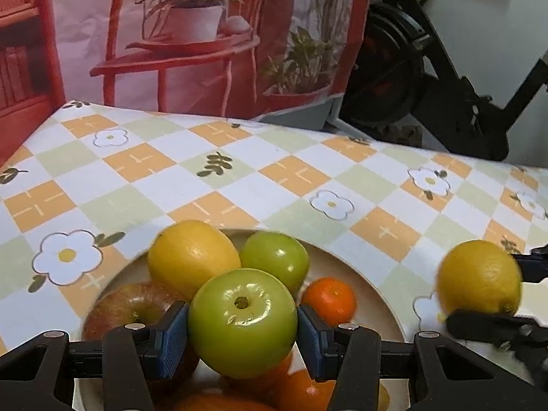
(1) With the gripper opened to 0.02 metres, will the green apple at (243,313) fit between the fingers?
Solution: no
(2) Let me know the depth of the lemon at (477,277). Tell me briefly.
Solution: Close to 0.175 metres.
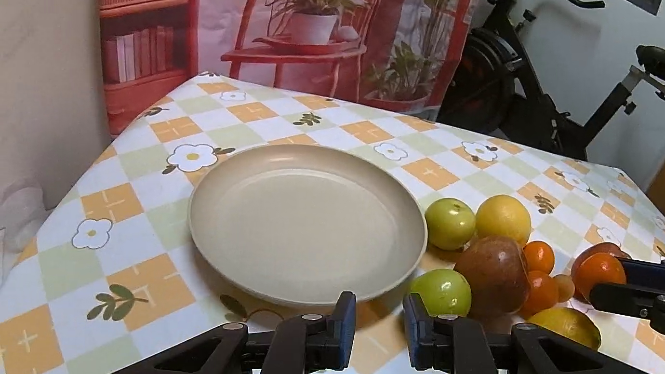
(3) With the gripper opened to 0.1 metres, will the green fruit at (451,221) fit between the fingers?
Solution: yes
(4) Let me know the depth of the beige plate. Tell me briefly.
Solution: Close to 0.300 metres.
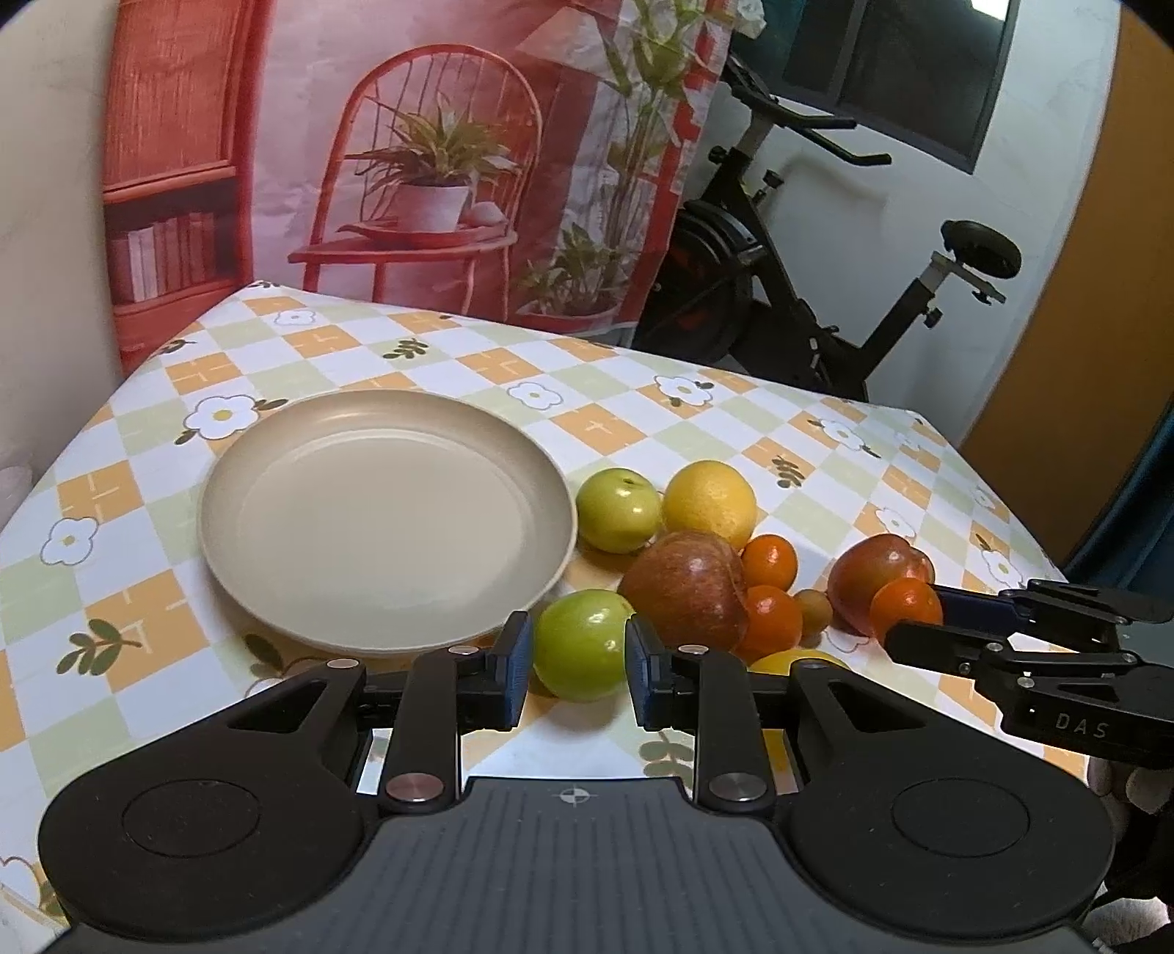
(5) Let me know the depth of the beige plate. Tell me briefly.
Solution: Close to 0.274 metres.
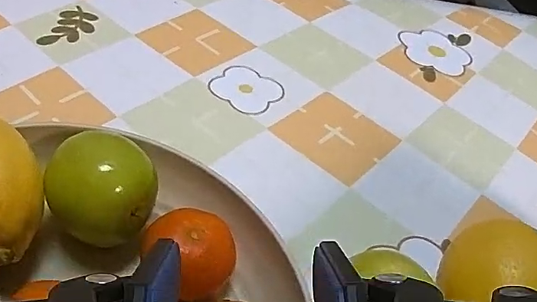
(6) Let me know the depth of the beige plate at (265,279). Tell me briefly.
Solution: Close to 0.222 metres.
